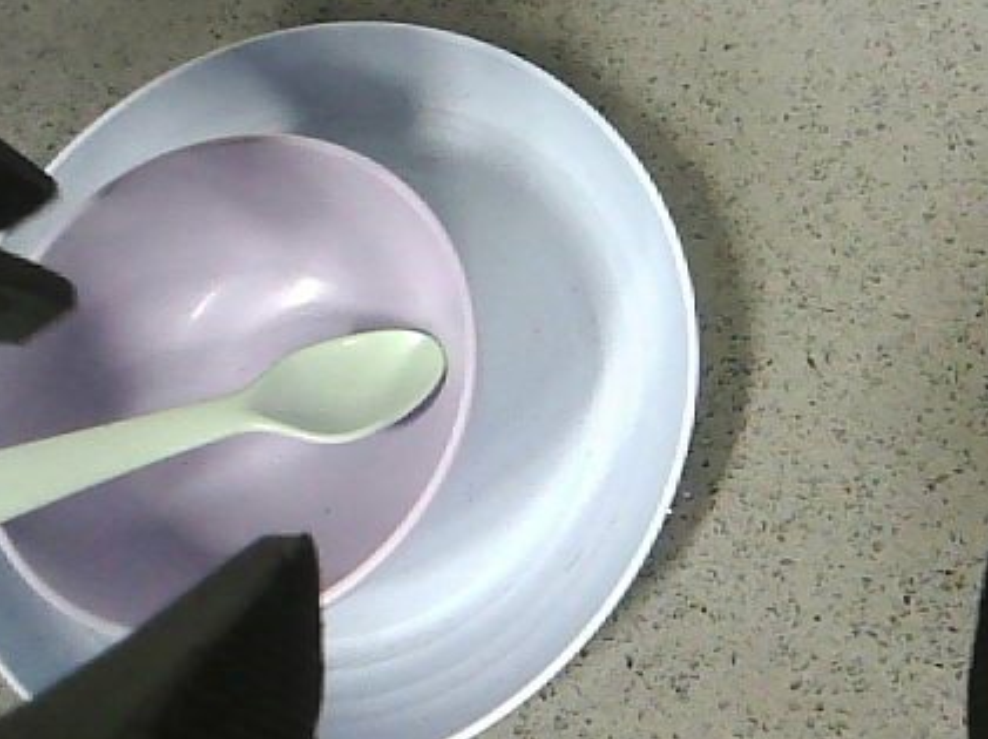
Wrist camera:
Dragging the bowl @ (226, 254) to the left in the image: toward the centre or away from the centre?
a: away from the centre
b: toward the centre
a
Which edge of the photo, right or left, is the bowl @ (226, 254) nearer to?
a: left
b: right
a
